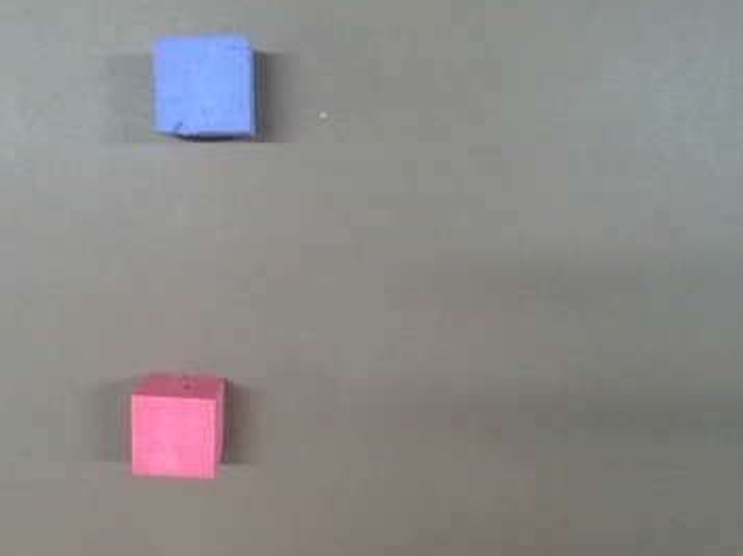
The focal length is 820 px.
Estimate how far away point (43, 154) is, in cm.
59.0
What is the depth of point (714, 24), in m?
0.554
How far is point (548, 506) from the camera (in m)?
0.640
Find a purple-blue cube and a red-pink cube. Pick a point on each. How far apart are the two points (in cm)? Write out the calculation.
Purple-blue cube: at (206, 87), depth ≈ 52.1 cm
Red-pink cube: at (177, 426), depth ≈ 57.4 cm
Offset in the image plane ≈ 22.3 cm
Depth offset = 57.4 − 52.1 = 5.3 cm
Total distance = √(offset in the image plane² + depth offset²) = √(22.3² + 5.3²) = 22.9 cm
